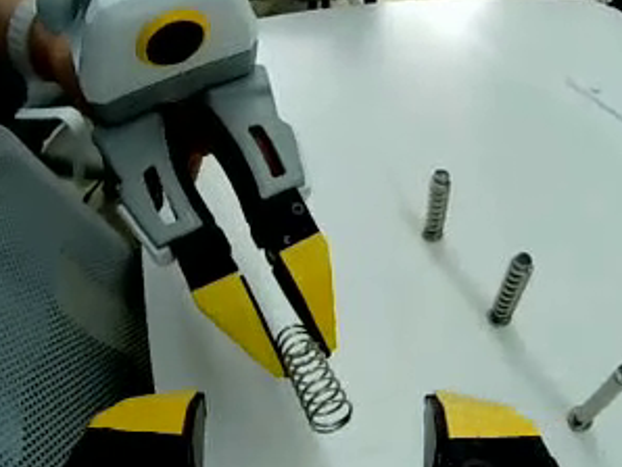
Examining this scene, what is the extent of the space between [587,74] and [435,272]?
1.626 feet

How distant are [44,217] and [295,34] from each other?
1.826 ft

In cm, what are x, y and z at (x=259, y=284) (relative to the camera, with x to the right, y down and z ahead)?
(-3.6, 3.7, 31.2)

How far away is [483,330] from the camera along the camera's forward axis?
27.2 centimetres

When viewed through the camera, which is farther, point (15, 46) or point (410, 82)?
point (410, 82)

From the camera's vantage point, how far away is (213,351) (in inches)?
10.75

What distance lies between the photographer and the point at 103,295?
0.30 meters

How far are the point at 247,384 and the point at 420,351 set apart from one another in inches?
4.25

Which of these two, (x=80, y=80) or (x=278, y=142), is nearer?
(x=80, y=80)

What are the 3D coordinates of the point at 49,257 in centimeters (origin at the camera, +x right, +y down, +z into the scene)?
(-17.6, 2.0, 26.3)

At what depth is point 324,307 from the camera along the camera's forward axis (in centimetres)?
17.7

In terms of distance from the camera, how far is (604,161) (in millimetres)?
394

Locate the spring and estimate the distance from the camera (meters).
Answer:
[316, 380], 0.158 meters

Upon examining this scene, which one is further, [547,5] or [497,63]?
[547,5]

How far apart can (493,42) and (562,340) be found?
55.6 cm

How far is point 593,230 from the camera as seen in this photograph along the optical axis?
12.88 inches

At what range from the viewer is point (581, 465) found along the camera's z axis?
0.20m

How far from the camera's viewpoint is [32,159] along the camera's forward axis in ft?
0.89
